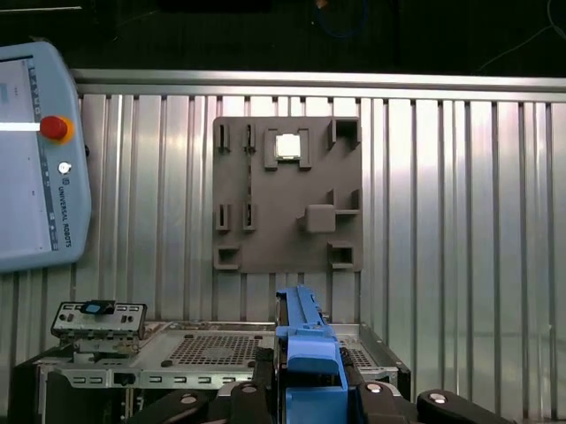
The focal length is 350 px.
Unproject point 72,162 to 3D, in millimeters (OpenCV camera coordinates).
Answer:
(-274, -70, 450)

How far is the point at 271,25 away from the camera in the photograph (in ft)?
4.404

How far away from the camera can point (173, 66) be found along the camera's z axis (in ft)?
4.378

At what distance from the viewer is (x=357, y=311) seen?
487mm

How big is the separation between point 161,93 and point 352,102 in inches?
10.75

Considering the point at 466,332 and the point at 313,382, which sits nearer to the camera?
the point at 313,382

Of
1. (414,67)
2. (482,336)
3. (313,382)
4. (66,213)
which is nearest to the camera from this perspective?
(313,382)

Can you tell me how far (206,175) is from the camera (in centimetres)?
49.0

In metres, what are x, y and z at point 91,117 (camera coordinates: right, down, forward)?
(-0.272, -0.139, 0.492)

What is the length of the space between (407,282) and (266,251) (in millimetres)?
202

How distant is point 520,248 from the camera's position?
1.621 feet

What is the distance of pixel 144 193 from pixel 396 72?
1.185 m

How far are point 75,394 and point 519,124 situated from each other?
674mm

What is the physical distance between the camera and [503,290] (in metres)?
0.491

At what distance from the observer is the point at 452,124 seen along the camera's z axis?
0.500 metres

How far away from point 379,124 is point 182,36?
1.139 m

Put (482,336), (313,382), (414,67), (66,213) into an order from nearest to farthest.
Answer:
1. (313,382)
2. (66,213)
3. (482,336)
4. (414,67)

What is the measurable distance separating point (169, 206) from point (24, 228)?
0.187 metres

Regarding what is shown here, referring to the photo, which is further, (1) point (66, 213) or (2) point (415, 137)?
(2) point (415, 137)

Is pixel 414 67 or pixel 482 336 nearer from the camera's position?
pixel 482 336

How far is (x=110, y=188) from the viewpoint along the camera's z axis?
48.8 centimetres

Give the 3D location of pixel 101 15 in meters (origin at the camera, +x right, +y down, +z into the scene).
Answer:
(-0.652, -0.720, 1.239)

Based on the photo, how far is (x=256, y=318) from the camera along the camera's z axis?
48.2 centimetres
